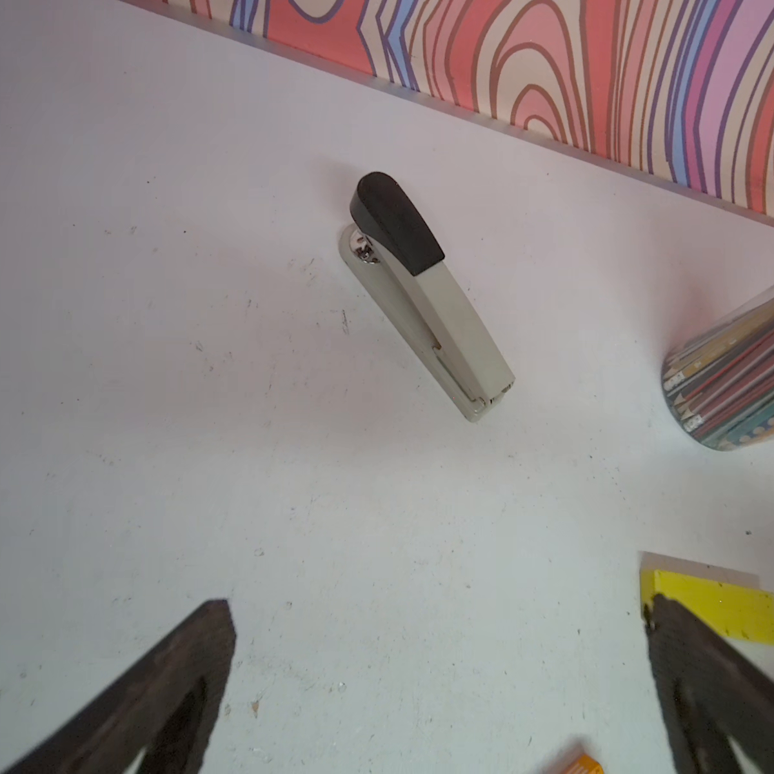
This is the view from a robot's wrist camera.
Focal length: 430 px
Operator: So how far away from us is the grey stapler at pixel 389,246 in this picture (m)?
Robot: About 0.246 metres from the camera.
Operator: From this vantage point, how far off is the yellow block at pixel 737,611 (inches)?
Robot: Estimated at 10.3 inches.
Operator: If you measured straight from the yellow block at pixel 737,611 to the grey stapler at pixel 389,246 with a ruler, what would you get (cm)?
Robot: My estimate is 29.1 centimetres.
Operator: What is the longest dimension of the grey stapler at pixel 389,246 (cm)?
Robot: I'd say 13.9 centimetres.
